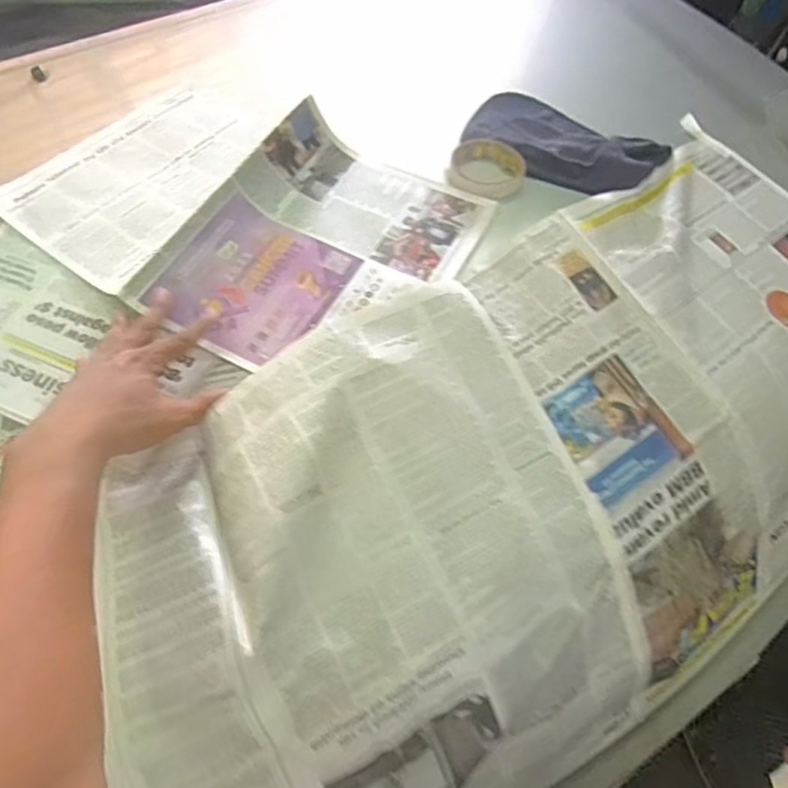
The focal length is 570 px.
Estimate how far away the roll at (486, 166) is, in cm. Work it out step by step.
Edge pixels: (446, 170), (526, 170)
Actual size ≈ 9.5 cm
Size in pixels = 526 - 446 = 80 px
Depth = focal length * actual size / size in pixels = 570 * 9.5 / 80 = 67.7 cm
